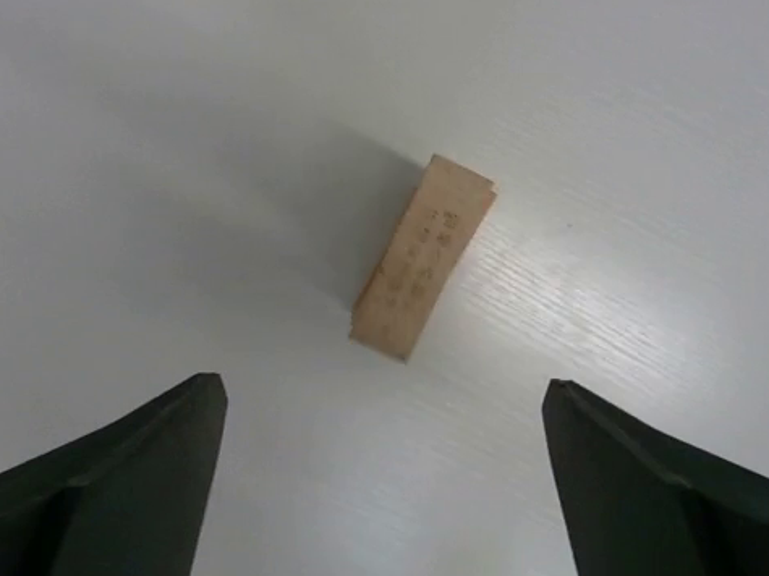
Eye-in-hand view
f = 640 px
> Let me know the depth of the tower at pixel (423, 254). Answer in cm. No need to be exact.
Around 27 cm
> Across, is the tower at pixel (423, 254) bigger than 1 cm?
Yes
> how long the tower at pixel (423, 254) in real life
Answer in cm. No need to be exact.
Around 8 cm
